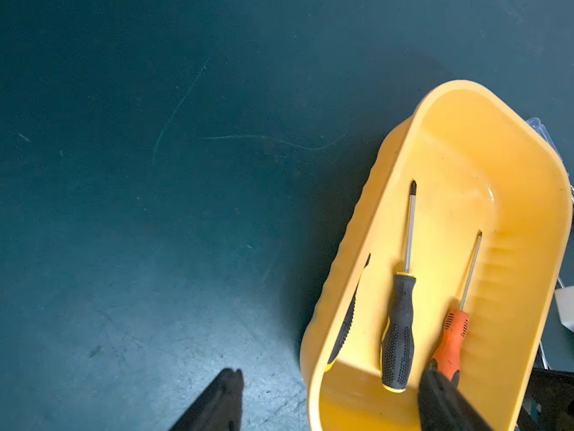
sensor-to-point (209, 147) distance = 206 millimeters
point (214, 23) range from camera = 210 millimeters
point (117, 126) depth = 196 millimeters
point (103, 337) depth (from camera) = 191 millimeters
